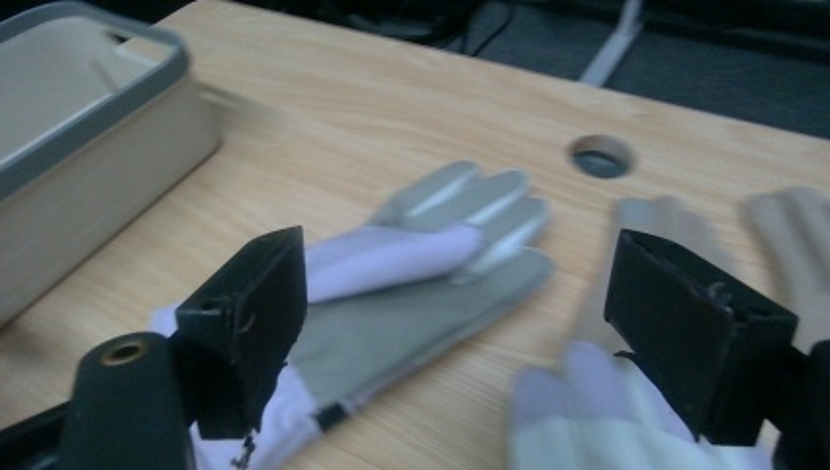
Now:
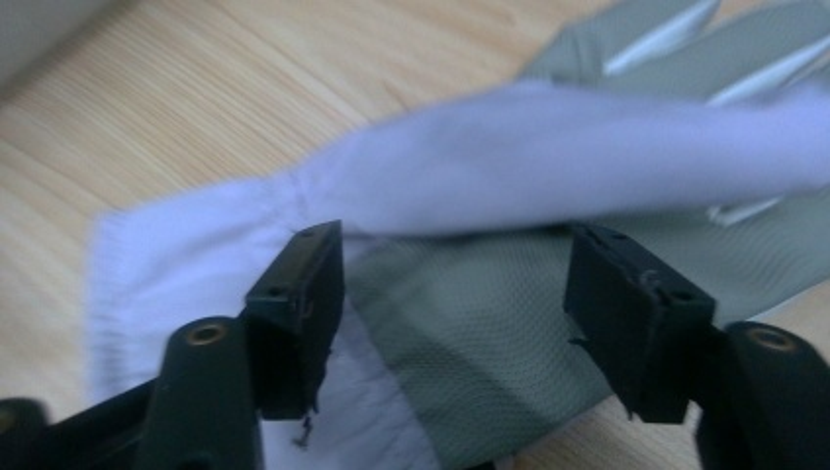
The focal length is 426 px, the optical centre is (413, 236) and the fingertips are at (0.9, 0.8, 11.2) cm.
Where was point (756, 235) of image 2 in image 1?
[473, 288]
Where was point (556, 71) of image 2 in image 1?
[382, 220]
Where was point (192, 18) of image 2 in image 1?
[199, 203]
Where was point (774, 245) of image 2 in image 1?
[479, 292]
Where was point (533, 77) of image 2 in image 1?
[371, 224]
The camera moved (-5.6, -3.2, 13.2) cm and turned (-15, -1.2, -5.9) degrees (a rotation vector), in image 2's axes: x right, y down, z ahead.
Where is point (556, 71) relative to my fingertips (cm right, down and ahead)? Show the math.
In image 1: (382, 220)
Lens distortion: small
Corrected for the turn = (382, 220) rotated by (15, 1.2, 5.9) degrees = (398, 102)
Shift in x = 398 - 556 = -158 px
Pixels from centre = 398 - 413 = -15 px
Depth = (focal length * move right - pixels from centre * move ahead) / shift = (426 * (-5.6) - (-15) * 13.2) / (-158) = (-2385.6 - (-198)) / (-158) = -2187.6 / (-158) = 13.8 cm
Right of the camera = (x - centre x) * depth / focal length = (556 - 413) * 13.8 / 426 = 4.6 cm
Down from the camera = (y - centre y) * depth / focal length = (71 - 236) * 13.8 / 426 = -5.3 cm
From the fingertips = (right, down, depth) - fingertips = (4.6, -5.3, 13.8) - (0.9, 0.8, 11.2) = (3.7, -6.1, 2.6) cm
Between the fingers? no
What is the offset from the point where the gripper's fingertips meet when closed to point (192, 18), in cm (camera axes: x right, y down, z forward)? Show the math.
In image 1: (199, 203)
Lens distortion: small
Corrected for the turn = (199, 203) rotated by (15, 1.2, 5.9) degrees = (208, 64)
Shift in y = 64 - 18 = 46 px
Pixels from centre = 64 - 236 = -172 px
Depth = (focal length * move down - pixels from centre * move ahead) / shift = (426 * (-3.2) - (-172) * 13.2) / 46 = (-1363.2 - (-2270.4)) / 46 = 907.2 / 46 = 19.7 cm
Right of the camera = (x - centre x) * depth / focal length = (192 - 413) * 19.7 / 426 = -10.2 cm
Down from the camera = (y - centre y) * depth / focal length = (18 - 236) * 19.7 / 426 = -10.1 cm
From the fingertips = (right, down, depth) - fingertips = (-10.2, -10.1, 19.7) - (0.9, 0.8, 11.2) = (-11.1, -10.9, 8.5) cm
Between the fingers? no
